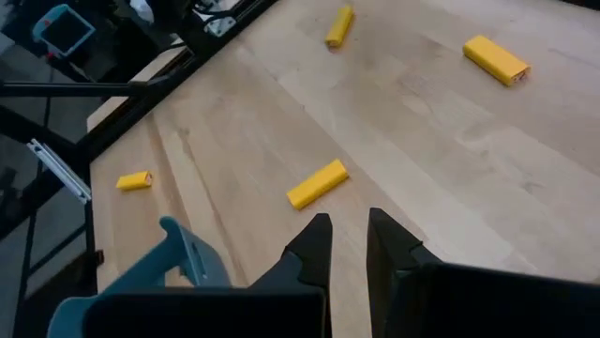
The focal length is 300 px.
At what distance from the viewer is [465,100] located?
0.34 metres

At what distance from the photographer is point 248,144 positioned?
46.4cm

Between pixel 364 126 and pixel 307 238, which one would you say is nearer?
pixel 307 238

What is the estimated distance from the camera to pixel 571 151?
27.3cm

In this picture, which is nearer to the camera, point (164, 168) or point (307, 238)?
point (307, 238)

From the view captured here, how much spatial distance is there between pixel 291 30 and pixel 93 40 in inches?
93.72

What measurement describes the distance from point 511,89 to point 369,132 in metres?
0.16

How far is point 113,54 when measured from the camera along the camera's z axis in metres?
2.41

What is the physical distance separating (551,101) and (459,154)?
100 mm

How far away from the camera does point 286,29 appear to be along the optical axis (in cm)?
56.6

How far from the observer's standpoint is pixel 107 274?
0.47 metres

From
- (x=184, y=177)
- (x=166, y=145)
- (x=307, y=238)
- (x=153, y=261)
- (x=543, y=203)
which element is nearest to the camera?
(x=307, y=238)

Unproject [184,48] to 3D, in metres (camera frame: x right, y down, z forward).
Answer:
(-0.260, -0.271, 0.670)

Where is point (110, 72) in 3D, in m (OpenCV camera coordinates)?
(-1.561, -0.800, 2.458)

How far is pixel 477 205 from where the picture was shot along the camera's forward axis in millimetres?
286

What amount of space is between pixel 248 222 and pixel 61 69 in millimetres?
2643

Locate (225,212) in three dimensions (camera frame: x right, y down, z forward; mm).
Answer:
(-105, 58, 420)

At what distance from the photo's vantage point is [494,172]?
293 millimetres

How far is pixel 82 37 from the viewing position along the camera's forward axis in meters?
2.09

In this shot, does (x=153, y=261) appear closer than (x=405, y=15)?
Yes

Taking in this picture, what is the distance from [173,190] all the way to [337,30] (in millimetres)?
365

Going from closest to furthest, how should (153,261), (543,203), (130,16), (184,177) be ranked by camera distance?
(543,203)
(153,261)
(184,177)
(130,16)

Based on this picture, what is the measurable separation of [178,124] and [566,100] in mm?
566
